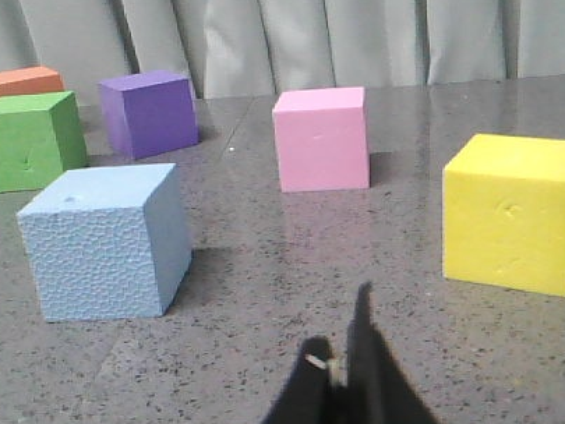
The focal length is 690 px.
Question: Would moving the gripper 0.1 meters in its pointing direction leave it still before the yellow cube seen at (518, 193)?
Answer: yep

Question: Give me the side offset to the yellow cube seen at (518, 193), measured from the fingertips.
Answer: right: 3 inches

